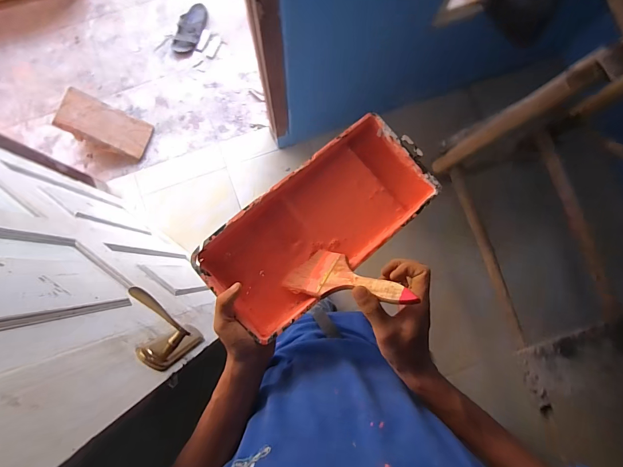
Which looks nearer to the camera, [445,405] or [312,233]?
[445,405]

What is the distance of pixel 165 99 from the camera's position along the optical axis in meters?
1.551

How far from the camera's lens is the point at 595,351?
1.136 meters

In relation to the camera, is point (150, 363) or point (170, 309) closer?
point (150, 363)

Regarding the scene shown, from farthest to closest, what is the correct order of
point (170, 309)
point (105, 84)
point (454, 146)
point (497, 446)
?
point (105, 84) → point (454, 146) → point (170, 309) → point (497, 446)

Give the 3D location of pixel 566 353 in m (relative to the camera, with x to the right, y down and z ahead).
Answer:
(0.872, 0.411, 1.161)

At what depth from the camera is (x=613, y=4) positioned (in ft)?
1.883

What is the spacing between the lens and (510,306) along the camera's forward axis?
1.204 meters

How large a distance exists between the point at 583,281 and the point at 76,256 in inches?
61.81

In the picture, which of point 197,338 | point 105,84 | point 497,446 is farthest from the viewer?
point 105,84

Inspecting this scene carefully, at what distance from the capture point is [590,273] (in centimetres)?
122.0

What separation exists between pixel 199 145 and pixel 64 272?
3.618 feet

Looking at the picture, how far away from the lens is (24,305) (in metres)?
0.417

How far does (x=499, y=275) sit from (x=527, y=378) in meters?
0.357

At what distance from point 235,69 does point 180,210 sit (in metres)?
0.704

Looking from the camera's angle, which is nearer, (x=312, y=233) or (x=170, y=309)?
(x=312, y=233)

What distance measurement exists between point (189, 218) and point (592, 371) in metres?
1.596

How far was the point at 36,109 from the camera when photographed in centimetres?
155.1

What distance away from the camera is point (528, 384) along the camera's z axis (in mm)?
1159

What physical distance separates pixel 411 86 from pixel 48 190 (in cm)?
132.0

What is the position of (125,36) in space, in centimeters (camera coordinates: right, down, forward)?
(-87.1, -91.9, 158.3)

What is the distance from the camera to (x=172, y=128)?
1.536 meters

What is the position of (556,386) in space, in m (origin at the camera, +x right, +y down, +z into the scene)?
(0.839, 0.525, 1.161)
